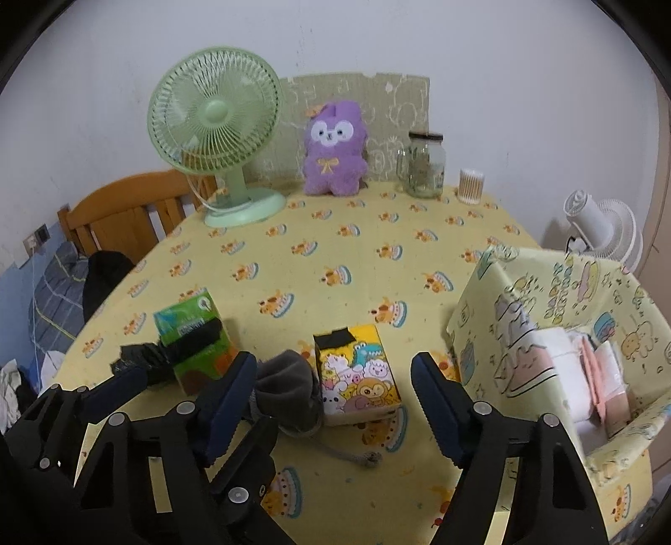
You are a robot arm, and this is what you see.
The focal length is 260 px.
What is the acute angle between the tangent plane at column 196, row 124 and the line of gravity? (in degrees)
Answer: About 2 degrees
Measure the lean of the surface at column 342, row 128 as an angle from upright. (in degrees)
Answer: About 38 degrees
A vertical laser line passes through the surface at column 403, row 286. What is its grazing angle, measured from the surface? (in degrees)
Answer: About 90 degrees
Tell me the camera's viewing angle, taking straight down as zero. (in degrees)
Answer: About 54 degrees
